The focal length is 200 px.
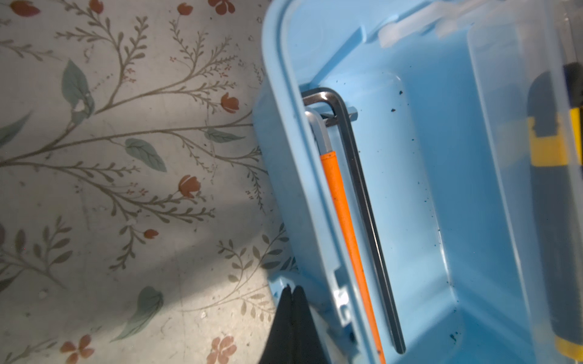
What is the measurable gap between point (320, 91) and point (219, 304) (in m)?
0.133

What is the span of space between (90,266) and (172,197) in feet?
0.156

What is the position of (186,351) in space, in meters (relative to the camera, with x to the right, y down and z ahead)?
(-0.060, 0.090, 0.116)

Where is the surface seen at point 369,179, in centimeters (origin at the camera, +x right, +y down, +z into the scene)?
(5.5, -0.2, 14.6)

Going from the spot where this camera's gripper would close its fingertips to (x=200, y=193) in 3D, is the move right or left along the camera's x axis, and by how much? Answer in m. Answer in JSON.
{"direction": "left", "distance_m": 0.053}

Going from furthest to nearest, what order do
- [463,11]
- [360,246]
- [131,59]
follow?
[360,246] → [131,59] → [463,11]

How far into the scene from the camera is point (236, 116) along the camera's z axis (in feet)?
0.426

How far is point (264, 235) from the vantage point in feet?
0.440

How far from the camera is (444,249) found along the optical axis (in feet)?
0.557

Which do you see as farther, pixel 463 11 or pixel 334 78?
pixel 334 78

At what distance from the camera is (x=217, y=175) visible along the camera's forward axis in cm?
12.5

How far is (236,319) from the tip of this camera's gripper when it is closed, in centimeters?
5.4

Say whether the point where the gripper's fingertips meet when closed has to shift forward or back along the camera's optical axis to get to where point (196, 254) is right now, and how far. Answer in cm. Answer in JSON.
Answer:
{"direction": "forward", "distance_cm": 2.5}

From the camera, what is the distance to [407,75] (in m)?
0.144

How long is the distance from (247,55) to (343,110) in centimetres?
7.1

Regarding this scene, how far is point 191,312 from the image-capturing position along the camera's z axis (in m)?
0.118

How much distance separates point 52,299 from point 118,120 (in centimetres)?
8.6

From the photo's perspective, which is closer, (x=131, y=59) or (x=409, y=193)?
(x=131, y=59)

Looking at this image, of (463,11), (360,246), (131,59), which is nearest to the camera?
(463,11)

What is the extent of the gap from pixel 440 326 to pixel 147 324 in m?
0.211

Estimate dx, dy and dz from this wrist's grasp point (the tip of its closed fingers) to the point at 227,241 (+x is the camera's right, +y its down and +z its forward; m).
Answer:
(-0.039, -0.017, 0.032)

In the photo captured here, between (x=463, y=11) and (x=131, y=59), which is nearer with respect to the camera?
(x=463, y=11)

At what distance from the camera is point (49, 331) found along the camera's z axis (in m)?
0.096

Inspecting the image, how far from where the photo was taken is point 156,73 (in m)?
0.115

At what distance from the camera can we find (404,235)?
0.158m

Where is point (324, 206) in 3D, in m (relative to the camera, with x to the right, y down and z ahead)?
(0.011, 0.008, 0.069)

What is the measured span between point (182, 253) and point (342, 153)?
112 millimetres
